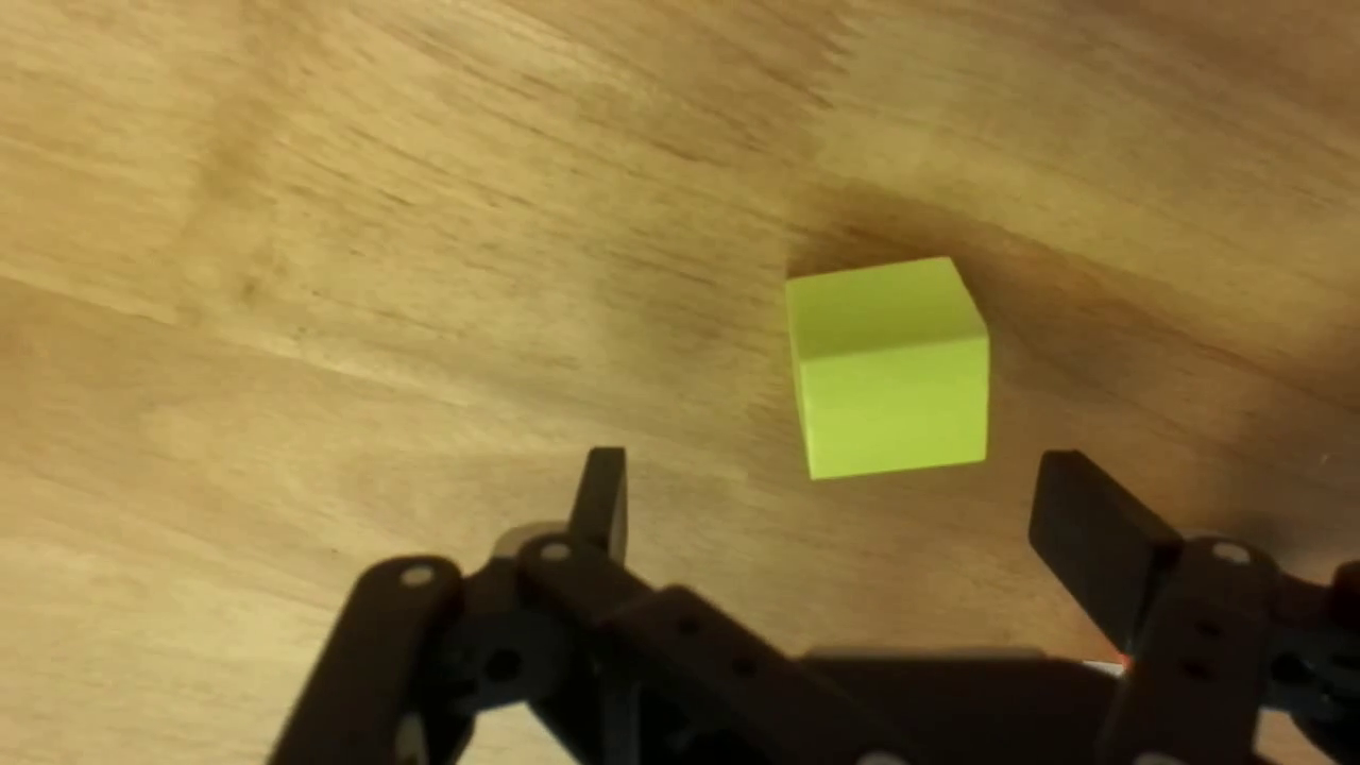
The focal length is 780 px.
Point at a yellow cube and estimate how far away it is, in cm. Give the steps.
Position in the image: (896, 373)
Edge pixels: (880, 265), (905, 469)
Size in pixels = √((905 - 880)² + (469 - 265)²) = 206 px
True size ≈ 4.0 cm
Distance = focal length · true size / size in pixels = 780 · 4.0 / 206 = 15.1 cm
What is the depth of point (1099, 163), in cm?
15.0
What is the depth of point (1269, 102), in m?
0.14
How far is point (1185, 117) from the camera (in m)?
0.14
